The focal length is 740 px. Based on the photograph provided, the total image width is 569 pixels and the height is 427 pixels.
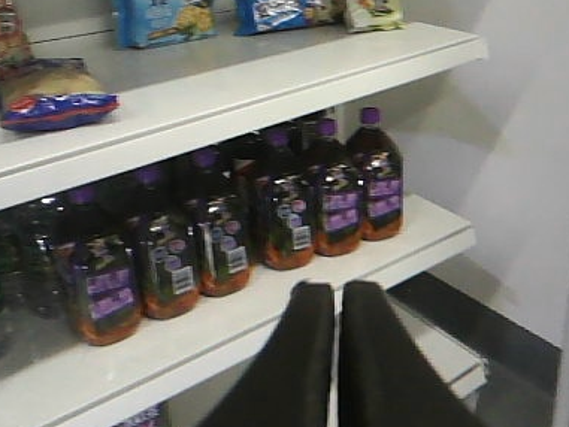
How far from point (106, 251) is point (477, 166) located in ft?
2.374

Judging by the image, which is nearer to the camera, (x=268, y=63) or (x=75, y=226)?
(x=75, y=226)

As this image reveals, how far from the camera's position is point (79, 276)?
86.7cm

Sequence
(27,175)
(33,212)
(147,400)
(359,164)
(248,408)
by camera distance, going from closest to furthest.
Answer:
(248,408) < (27,175) < (147,400) < (33,212) < (359,164)

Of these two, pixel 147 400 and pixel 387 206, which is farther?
pixel 387 206

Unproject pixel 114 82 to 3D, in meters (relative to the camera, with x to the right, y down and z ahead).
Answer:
(-0.208, -0.161, 0.914)

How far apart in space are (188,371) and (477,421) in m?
0.803

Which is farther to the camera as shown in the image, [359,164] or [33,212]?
[359,164]

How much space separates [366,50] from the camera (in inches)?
39.79

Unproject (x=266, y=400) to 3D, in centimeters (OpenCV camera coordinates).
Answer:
(-0.2, 2.0, 8.3)

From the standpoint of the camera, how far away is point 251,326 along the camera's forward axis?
37.02 inches

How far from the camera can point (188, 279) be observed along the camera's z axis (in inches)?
37.30

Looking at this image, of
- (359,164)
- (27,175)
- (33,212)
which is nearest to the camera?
(27,175)

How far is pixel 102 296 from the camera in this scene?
0.890m

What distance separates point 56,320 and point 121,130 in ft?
0.999

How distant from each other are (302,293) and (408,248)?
990 millimetres

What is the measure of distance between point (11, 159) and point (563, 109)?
2.694 ft

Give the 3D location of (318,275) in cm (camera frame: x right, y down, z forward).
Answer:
(4.8, 8.6, 103.0)

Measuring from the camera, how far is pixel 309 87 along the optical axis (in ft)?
2.893

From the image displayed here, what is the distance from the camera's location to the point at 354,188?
1.039m

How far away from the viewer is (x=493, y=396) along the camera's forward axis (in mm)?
1450

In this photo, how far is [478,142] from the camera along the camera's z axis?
130.3 centimetres

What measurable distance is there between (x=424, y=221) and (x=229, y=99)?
1.432 feet
